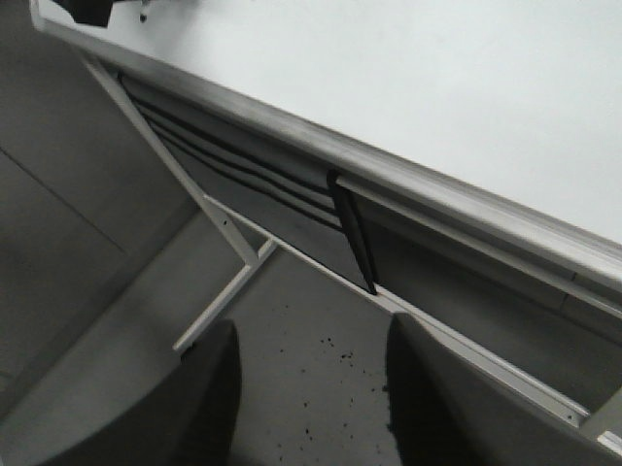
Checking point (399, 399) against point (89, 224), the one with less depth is point (399, 399).
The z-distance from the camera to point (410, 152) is three hundred seventeen millimetres.
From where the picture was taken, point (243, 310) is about one thousand two hundred thirty-eight millimetres away.
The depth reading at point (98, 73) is seven hundred eleven millimetres.
